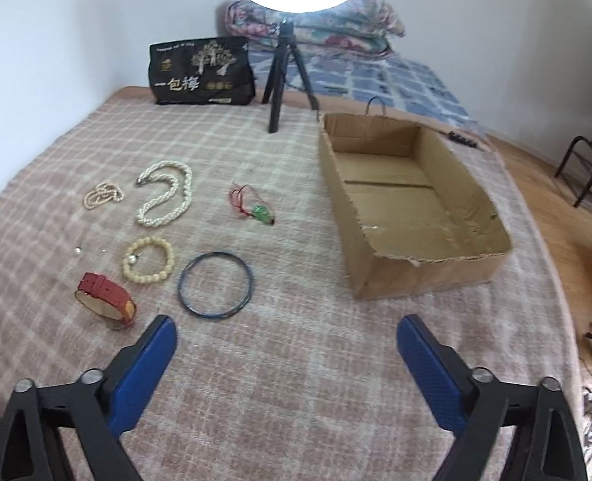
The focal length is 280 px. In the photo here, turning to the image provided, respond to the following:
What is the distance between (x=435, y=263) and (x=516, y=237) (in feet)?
0.783

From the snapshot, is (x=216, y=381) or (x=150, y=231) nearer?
(x=216, y=381)

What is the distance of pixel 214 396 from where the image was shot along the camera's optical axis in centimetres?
17.8

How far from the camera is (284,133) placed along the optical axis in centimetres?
43.5

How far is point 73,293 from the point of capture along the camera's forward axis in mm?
218

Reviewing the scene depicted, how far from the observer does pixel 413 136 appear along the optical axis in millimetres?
386

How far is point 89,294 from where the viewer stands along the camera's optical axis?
172 mm

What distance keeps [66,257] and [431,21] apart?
5.841 feet

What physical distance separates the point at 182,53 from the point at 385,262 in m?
0.558

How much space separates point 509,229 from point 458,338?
212 mm

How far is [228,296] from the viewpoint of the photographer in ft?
0.775

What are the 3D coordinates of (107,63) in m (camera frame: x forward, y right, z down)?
(0.492, -0.480, -0.455)

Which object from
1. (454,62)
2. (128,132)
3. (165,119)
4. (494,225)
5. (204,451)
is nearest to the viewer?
(204,451)

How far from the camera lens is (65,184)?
0.324 meters

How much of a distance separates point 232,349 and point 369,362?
0.108m

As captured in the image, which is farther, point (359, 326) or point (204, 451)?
point (359, 326)

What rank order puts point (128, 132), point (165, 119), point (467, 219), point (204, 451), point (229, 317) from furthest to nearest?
1. point (165, 119)
2. point (128, 132)
3. point (467, 219)
4. point (229, 317)
5. point (204, 451)

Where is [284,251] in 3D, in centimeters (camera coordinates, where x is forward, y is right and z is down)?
(27.1, -1.1, 1.0)

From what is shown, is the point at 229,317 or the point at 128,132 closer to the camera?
the point at 229,317

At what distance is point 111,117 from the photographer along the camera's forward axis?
0.483 meters

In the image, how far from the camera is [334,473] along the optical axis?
14.4 centimetres

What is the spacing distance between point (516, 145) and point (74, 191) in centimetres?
218.7

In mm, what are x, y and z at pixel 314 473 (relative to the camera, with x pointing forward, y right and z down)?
(144, 14, 161)
